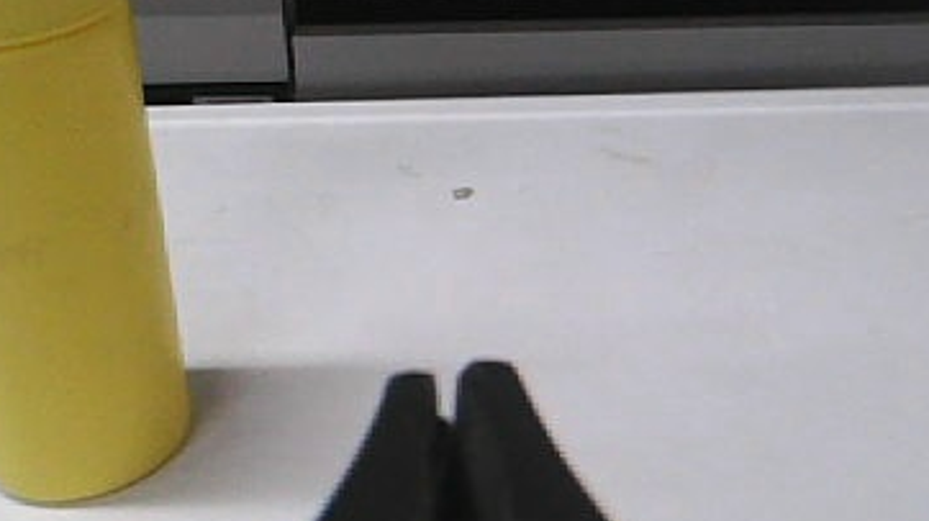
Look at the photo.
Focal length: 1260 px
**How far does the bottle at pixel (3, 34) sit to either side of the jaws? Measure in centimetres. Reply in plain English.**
The left/right gap between the gripper fingers and the bottle at pixel (3, 34) measures 11.1 centimetres to the left.

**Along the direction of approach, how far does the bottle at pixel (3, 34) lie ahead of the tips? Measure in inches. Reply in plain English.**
The axial distance from the jaws to the bottle at pixel (3, 34) is 7.6 inches.

